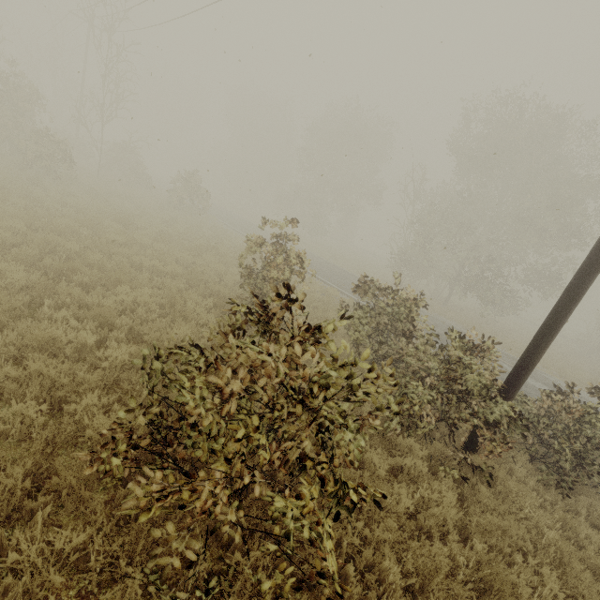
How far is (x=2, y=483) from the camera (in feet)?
9.49

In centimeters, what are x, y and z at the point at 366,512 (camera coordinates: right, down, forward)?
(93, 299, 423)

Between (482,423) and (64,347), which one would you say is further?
(482,423)

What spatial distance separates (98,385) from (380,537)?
4389 millimetres

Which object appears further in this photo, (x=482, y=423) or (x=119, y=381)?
(x=482, y=423)

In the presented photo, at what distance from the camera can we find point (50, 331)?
488 cm

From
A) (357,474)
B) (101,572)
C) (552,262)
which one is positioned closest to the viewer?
(101,572)

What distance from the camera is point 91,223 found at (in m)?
11.0

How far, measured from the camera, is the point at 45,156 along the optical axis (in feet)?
51.8

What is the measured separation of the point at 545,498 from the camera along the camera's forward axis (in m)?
6.09

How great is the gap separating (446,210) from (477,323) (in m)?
9.47

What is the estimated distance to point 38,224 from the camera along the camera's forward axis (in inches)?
372

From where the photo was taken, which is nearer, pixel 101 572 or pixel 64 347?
pixel 101 572

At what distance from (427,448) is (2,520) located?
6.13 meters

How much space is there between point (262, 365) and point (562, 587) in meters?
5.23

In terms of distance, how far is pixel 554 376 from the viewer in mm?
17094

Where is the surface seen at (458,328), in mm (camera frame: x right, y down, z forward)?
(10221, 1839, 19297)

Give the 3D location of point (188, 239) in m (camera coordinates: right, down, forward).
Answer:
(-5.86, -3.19, 15.82)

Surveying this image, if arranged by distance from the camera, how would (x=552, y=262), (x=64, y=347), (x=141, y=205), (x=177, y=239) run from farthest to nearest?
(x=552, y=262), (x=141, y=205), (x=177, y=239), (x=64, y=347)

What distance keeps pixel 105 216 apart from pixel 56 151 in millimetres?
7776

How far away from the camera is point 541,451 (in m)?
7.60
